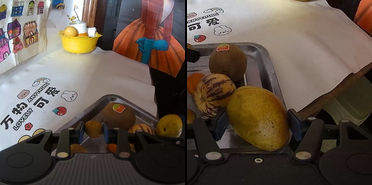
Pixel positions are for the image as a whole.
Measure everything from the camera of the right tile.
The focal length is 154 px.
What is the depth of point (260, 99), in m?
0.12
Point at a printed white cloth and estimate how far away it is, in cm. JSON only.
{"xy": [277, 25], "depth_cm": 35.9}
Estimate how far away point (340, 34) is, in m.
0.36
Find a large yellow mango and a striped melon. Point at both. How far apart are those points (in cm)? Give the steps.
Large yellow mango: pixel (259, 118), depth ≈ 11.2 cm
Striped melon: pixel (214, 92), depth ≈ 16.8 cm
Difference in the image plane ≈ 5.2 cm
Depth difference = 16.8 - 11.2 = 5.6 cm
Straight-line distance = √(difference in the image plane² + depth difference²) = √(5.2² + 5.6²) = 7.6 cm
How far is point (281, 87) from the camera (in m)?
0.24
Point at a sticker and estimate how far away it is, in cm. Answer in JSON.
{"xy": [222, 47], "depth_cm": 21.2}
